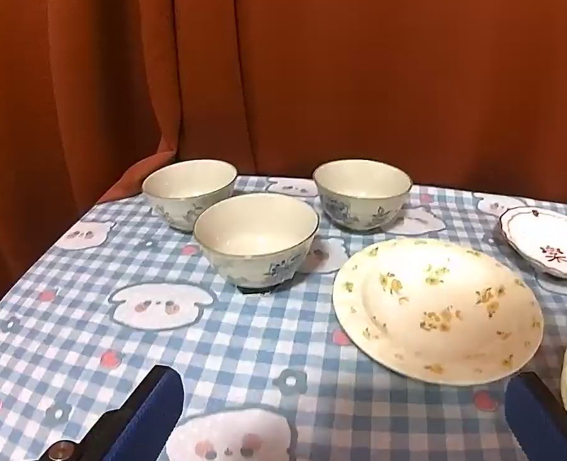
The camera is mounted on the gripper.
**how far away is the spot at <258, 2> from the camera in this shot
Answer in meters. A rough figure will do.**
0.49

**Less than 0.3 meters from the camera: is that where the spot at <447, 60> is?**
no

**Give the 3D distance separating the spot at <364, 39> and the spot at <447, 60>. Answer in meters. A rough figure will do.**
0.12

**what is distance of the spot at <292, 251> to the camera
Answer in meters. A rough figure will do.**
0.35

**I need to know: is the spot at <125, 4> over 1.3 meters from the camera?**
no

